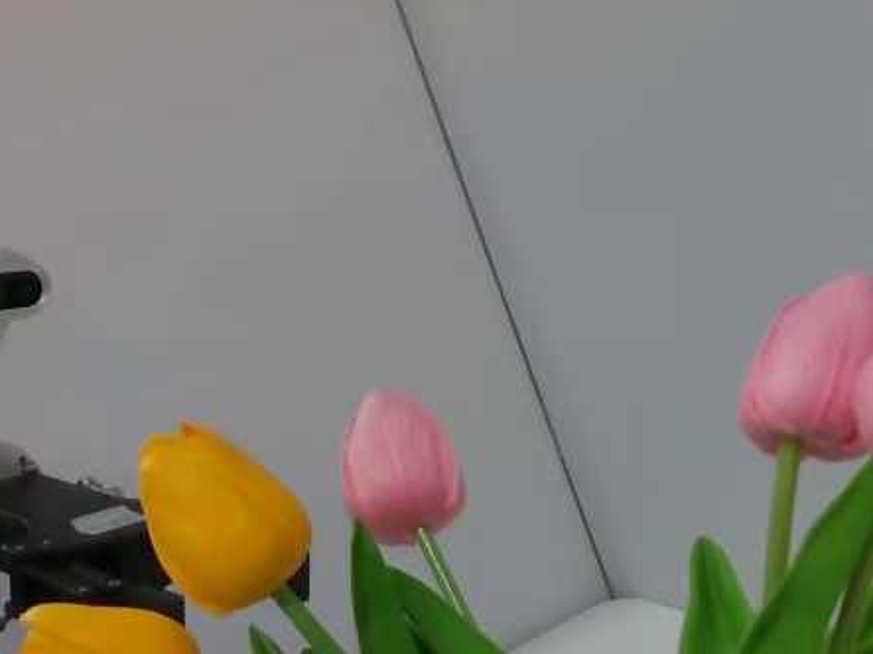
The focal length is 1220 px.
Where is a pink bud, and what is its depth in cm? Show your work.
Location: (399, 463)
Opposite edges: (341, 467), (458, 467)
Apparent span = 458 - 341 = 117 px
Real span: about 3.2 cm
Depth = focal length * real span / apparent span = 1220 * 3.2 / 117 = 33.4 cm
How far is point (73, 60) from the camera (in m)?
0.749
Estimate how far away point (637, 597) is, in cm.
87.2
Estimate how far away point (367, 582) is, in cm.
27.3
